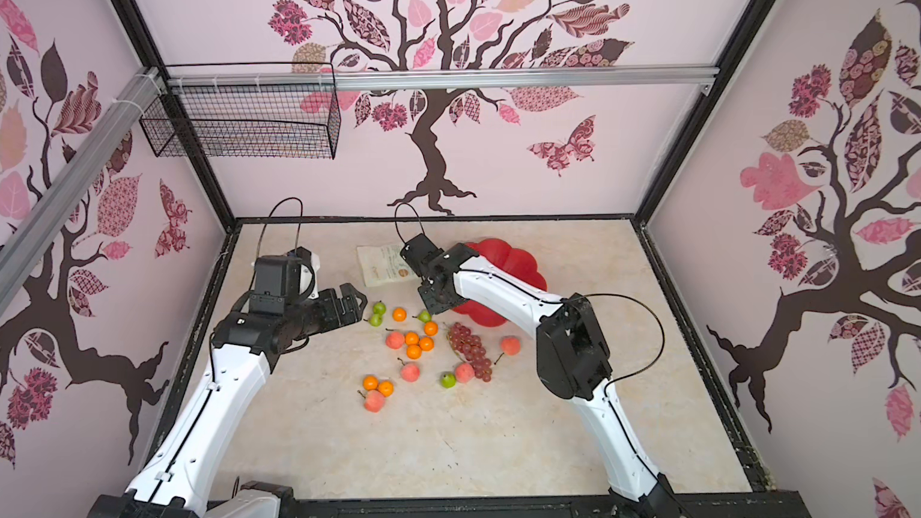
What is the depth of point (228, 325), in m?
0.548
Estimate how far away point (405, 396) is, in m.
0.913
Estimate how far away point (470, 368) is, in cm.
92.4
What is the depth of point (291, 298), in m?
0.621
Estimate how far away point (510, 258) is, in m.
1.098
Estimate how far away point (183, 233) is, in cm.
105.1
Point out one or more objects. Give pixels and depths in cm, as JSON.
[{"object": "pink fake peach", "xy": [410, 372], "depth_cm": 90.6}, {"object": "black wire basket", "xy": [180, 127], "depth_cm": 97.5}, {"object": "pink fake peach", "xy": [374, 401], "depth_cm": 86.7}]
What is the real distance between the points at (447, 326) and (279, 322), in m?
0.503
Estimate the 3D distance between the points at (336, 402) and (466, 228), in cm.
58.5
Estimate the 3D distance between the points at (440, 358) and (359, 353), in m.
0.182
